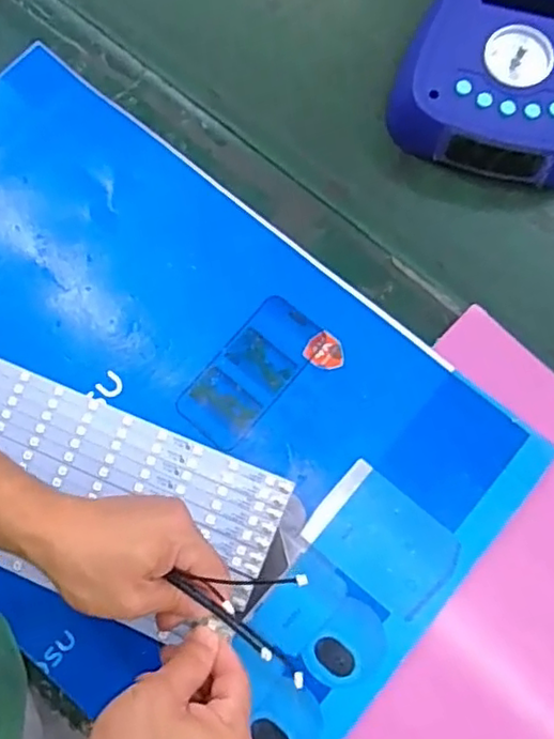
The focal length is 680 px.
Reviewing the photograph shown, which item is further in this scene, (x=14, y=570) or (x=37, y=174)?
(x=37, y=174)

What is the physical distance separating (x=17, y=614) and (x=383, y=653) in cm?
24.7

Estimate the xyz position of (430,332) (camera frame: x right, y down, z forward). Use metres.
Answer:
(0.111, -0.027, 0.501)

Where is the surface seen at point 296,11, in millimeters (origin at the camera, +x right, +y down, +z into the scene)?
(16, -298, 566)

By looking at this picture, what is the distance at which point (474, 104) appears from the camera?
1.664ft

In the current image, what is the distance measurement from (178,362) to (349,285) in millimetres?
140

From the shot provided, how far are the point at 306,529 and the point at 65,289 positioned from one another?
25.3cm

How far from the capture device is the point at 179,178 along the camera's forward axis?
0.520m

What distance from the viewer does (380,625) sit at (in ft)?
1.499

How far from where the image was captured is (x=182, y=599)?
0.385 m

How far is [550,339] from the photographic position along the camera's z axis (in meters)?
0.509

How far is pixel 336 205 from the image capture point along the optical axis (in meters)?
0.527

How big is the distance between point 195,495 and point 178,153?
10.30 inches

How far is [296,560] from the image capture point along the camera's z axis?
0.466m

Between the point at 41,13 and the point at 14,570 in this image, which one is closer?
the point at 14,570

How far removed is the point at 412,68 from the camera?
51.4 cm

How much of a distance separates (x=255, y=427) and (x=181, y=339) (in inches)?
3.39

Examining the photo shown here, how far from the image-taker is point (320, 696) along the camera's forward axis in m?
0.445

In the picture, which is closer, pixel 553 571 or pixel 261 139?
pixel 553 571

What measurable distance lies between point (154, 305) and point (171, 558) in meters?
0.210

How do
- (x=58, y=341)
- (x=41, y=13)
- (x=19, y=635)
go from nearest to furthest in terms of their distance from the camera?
(x=19, y=635) → (x=58, y=341) → (x=41, y=13)

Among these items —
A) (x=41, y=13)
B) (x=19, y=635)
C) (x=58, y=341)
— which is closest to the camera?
(x=19, y=635)

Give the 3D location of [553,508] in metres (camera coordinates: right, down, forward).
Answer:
(0.189, 0.095, 0.474)
